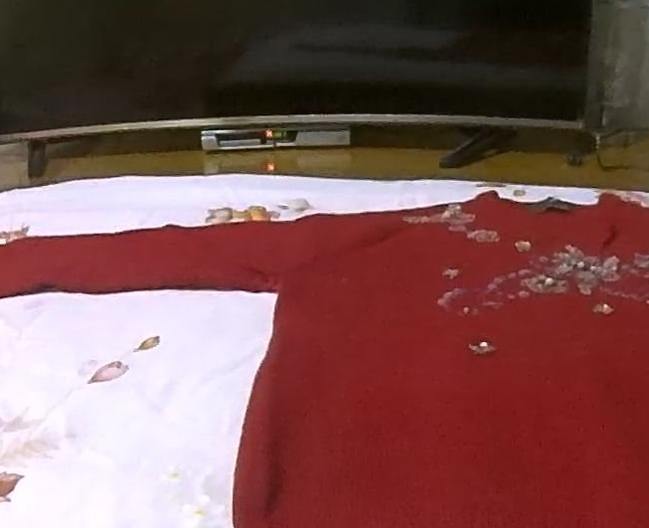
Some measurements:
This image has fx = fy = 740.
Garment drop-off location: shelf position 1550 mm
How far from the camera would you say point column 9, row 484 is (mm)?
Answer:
369
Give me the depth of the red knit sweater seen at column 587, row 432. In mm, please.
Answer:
346
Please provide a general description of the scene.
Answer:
A red long-sleeved garment with floral decoration near its neckline is laid flat on a white patterned cloth. Behind it stand a large dark screen and a small device with a glowing red light. The right side of the garment extends beyond the edge of the view.
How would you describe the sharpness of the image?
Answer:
Somewhat soft and grainy
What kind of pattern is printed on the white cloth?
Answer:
A floral and leaf pattern
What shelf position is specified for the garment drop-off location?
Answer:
The specified shelf position is 1550 mm.
